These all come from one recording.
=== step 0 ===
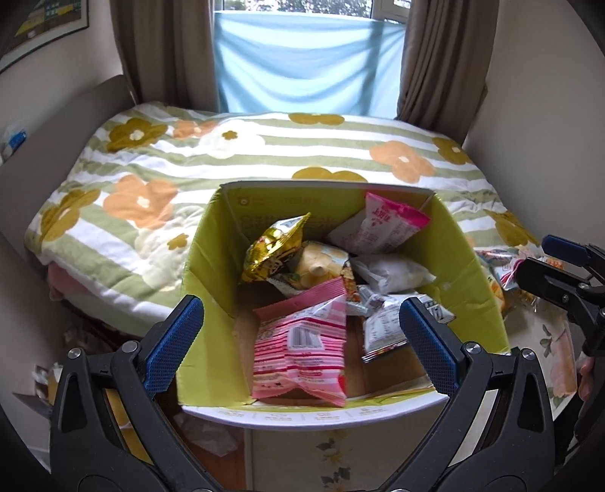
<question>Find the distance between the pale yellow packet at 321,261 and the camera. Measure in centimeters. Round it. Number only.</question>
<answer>27</answer>
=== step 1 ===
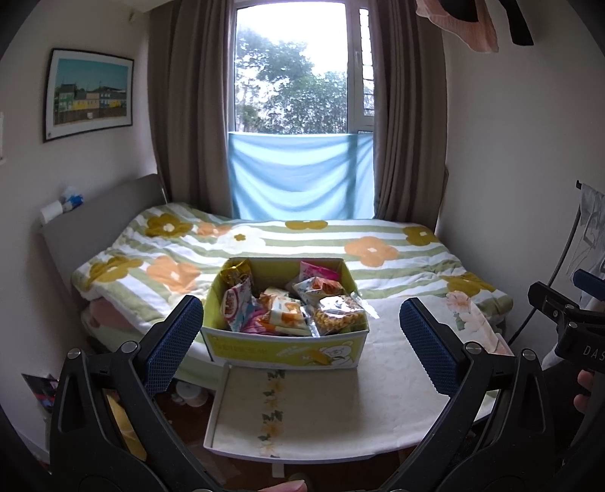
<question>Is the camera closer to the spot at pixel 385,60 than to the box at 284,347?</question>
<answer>no</answer>
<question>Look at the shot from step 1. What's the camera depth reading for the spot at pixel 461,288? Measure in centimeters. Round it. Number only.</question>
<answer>82</answer>
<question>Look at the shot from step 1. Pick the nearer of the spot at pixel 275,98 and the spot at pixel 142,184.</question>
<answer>spot at pixel 142,184</answer>
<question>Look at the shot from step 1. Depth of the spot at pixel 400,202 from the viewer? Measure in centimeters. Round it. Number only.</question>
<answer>158</answer>
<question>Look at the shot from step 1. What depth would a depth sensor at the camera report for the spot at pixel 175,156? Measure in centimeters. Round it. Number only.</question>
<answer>144</answer>
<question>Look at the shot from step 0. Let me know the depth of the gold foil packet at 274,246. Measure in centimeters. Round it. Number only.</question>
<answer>25</answer>
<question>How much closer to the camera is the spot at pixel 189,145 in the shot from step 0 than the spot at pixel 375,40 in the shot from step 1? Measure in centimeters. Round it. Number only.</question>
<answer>30</answer>
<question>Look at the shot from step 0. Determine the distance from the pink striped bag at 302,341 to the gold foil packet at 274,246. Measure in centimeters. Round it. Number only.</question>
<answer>10</answer>
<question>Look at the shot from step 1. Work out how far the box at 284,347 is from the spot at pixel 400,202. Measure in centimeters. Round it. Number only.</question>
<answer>148</answer>
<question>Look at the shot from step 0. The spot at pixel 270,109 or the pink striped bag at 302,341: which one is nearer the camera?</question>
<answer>pink striped bag at 302,341</answer>
